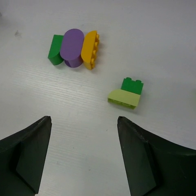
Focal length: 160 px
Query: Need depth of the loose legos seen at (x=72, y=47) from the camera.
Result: 27.5 centimetres
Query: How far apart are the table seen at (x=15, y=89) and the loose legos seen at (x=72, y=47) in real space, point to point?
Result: 13.8 centimetres
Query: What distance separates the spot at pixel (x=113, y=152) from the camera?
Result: 26.2 centimetres
